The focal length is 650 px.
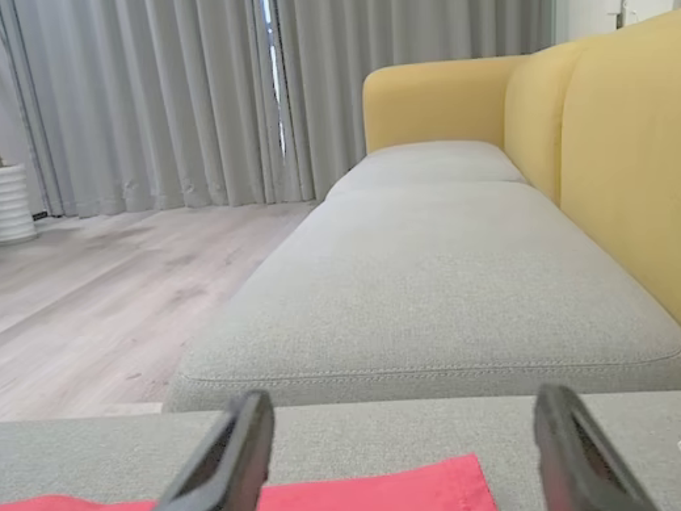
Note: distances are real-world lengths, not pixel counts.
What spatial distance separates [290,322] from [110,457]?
0.307 m

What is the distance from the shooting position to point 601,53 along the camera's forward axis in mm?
1251

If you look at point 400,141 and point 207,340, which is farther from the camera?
point 400,141

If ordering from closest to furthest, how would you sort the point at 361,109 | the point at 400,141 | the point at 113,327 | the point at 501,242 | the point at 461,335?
the point at 461,335, the point at 501,242, the point at 113,327, the point at 400,141, the point at 361,109

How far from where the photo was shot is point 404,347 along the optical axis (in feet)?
2.041

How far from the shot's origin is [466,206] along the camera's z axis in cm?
122.2

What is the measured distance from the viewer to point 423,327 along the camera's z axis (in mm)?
647

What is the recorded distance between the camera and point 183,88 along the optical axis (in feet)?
12.471

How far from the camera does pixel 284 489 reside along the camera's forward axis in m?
0.323

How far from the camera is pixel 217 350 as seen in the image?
0.672 metres

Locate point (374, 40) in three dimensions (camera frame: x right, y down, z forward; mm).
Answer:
(188, -1112, 3587)

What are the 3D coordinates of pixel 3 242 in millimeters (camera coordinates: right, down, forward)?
(-1616, -51, 3279)

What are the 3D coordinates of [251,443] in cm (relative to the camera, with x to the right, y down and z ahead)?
(-1.3, 2.8, 9.6)

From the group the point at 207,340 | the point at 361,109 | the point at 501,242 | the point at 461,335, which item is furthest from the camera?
the point at 361,109

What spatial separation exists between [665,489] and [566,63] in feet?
4.747

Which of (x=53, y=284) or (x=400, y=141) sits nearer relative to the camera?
(x=53, y=284)

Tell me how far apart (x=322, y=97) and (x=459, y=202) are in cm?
256.7

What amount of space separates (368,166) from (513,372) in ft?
5.413

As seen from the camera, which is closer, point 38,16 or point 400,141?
point 400,141

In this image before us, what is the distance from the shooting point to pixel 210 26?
370.5 cm

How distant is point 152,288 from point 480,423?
198.2 cm

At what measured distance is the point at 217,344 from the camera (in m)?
0.683
